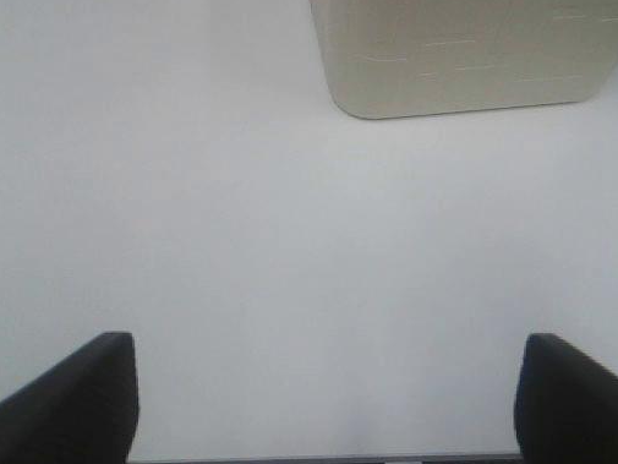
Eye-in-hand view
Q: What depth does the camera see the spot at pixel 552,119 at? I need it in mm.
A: Approx. 457 mm
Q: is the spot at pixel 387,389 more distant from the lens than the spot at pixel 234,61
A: No
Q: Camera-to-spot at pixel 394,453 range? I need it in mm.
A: Approx. 330 mm
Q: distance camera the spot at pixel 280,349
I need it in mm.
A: Approx. 359 mm
